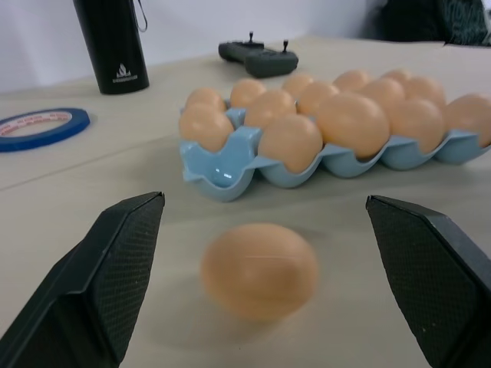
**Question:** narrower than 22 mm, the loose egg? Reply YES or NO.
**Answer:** NO

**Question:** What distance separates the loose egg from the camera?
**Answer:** Maybe 119 mm.

